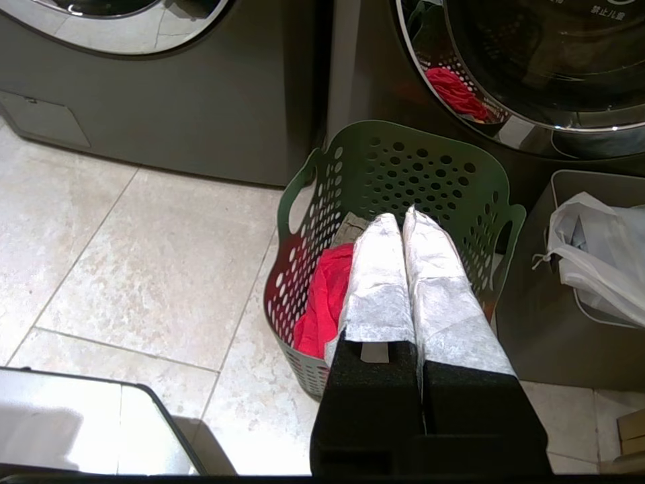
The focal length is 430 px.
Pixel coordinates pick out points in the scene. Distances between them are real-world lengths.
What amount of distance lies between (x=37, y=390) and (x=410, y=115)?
0.605m

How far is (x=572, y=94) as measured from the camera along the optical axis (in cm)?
57.7

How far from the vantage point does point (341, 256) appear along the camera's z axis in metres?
0.696

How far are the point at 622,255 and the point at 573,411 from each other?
364 millimetres

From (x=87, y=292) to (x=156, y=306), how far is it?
13.3 centimetres

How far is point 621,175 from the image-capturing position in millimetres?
640

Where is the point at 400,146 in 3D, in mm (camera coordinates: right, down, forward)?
(129, -155, 696)

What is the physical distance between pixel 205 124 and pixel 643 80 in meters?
0.715

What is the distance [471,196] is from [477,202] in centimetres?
1.5

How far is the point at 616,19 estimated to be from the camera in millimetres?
489

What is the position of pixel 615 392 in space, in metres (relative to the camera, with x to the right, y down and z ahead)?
(0.555, 0.286, 0.759)

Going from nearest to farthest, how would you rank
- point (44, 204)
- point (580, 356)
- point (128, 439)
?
point (128, 439) < point (580, 356) < point (44, 204)

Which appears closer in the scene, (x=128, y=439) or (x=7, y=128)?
(x=128, y=439)

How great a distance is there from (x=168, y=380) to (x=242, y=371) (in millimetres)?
122

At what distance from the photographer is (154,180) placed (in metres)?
0.982

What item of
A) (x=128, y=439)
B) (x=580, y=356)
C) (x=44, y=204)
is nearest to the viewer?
(x=128, y=439)

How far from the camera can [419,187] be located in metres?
0.744

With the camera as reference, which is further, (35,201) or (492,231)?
(35,201)

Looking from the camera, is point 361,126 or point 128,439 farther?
point 361,126

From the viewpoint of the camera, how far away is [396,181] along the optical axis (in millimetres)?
748

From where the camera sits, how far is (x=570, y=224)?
56.4cm

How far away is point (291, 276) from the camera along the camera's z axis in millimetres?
593

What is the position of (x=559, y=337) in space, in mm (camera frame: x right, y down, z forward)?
(349, 141, 601)
